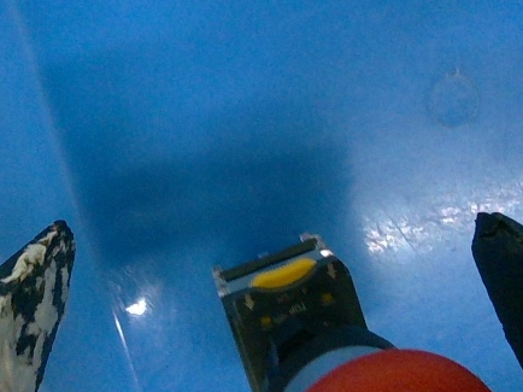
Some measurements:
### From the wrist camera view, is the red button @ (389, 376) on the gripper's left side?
Nope

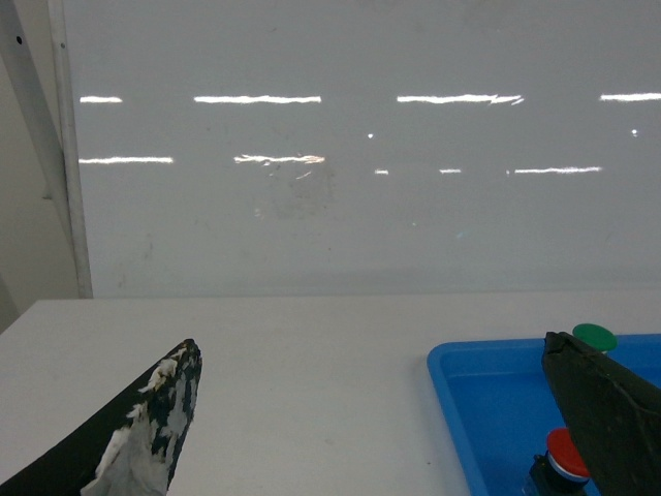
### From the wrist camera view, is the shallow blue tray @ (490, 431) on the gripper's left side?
Nope

